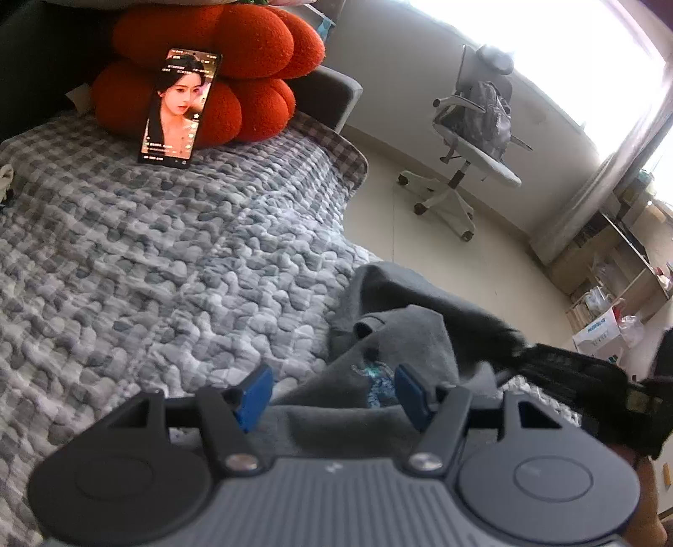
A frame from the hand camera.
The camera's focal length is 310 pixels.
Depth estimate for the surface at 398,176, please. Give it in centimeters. Approximately 182.8 cm.
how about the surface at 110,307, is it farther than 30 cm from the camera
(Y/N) N.
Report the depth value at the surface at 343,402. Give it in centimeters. Approximately 17.5 cm.
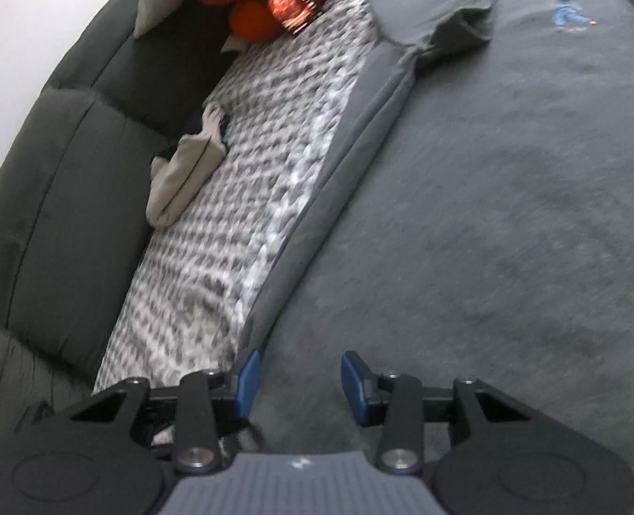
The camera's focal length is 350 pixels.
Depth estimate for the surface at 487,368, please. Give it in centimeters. Approximately 13.7 cm.
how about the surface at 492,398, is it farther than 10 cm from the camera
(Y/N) N.
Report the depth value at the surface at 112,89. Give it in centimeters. Approximately 64.9 cm.
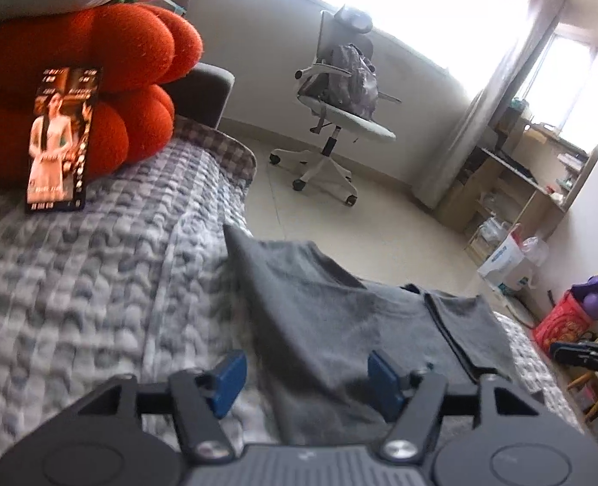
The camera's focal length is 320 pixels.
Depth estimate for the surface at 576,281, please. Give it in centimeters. Approximately 145.5 cm.
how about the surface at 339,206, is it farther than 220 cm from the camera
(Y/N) N.
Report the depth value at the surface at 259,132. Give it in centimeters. Approximately 216.2 cm.
